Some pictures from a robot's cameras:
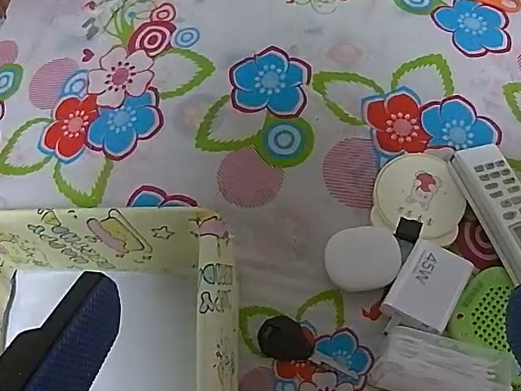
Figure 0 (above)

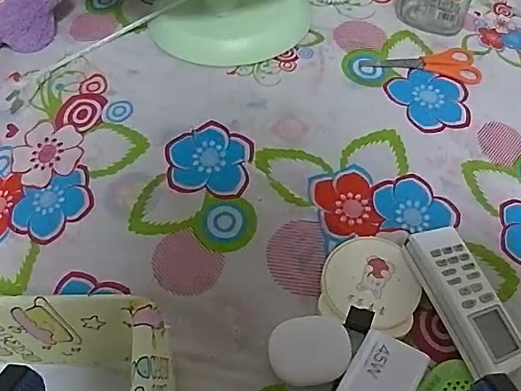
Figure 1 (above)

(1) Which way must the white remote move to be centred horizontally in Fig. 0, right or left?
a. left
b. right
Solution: a
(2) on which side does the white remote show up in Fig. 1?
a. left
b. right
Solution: b
